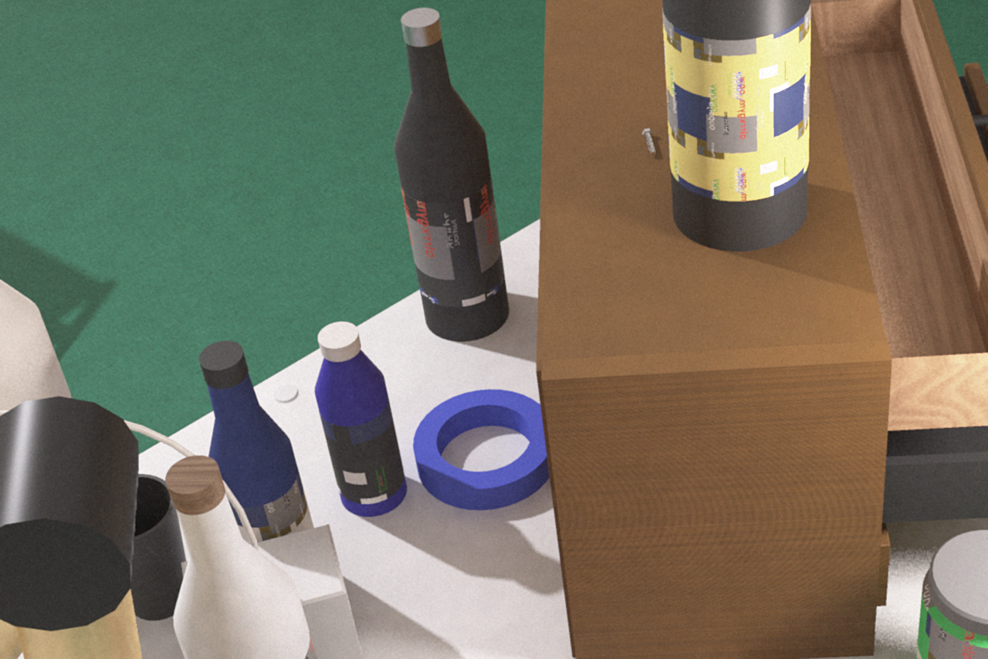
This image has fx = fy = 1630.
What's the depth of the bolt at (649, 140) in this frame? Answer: 1141 millimeters.
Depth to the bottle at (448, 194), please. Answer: 1327 millimeters.
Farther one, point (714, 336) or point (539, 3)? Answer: Point (539, 3).
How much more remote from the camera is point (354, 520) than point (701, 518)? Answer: 236 millimeters.
